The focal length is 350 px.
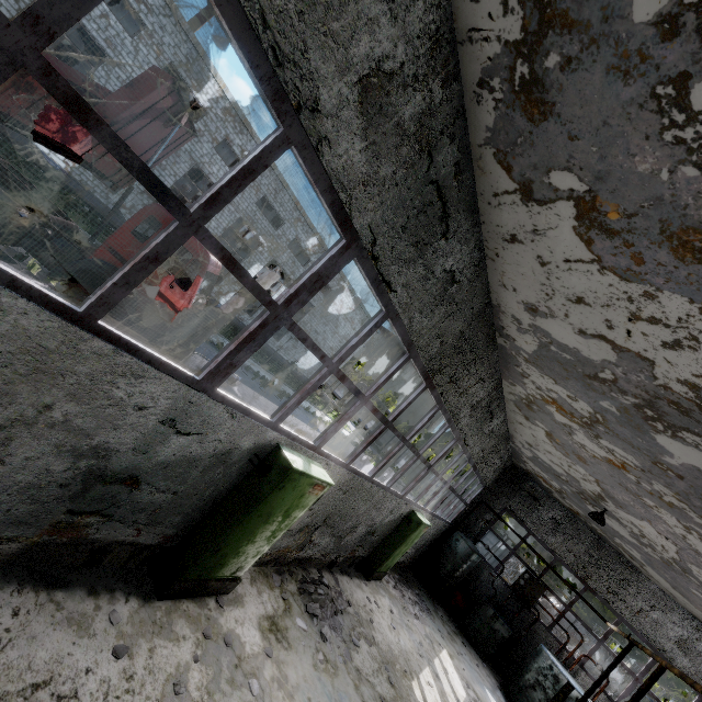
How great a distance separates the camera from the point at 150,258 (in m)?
2.89

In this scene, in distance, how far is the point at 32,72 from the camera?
2.01 m

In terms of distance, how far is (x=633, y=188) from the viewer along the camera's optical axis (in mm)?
3168

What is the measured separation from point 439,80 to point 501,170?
1250mm

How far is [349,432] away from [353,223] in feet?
126

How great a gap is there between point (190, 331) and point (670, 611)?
1962 cm

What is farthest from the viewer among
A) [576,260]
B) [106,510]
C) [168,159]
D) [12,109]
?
[168,159]

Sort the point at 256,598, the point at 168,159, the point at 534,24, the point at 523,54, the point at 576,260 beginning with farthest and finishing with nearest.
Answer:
the point at 168,159, the point at 256,598, the point at 576,260, the point at 523,54, the point at 534,24

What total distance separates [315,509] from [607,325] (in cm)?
601

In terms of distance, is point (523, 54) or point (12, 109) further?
point (12, 109)

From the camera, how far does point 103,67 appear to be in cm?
1836

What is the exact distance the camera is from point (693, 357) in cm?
406

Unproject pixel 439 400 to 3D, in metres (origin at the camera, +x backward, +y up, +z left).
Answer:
(-7.97, -1.13, -2.00)

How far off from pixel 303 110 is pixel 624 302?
13.7 ft

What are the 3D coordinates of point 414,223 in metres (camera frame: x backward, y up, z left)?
(-4.40, 1.60, -0.79)

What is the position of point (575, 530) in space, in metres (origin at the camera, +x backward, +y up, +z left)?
(-15.33, -7.83, -9.80)

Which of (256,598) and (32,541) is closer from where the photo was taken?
(32,541)

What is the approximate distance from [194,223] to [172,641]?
504 centimetres

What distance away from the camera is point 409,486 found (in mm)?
10117

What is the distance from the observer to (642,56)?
246cm

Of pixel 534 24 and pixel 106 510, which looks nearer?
pixel 534 24

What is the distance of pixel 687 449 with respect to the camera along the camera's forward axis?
549 centimetres

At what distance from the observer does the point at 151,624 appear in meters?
4.38
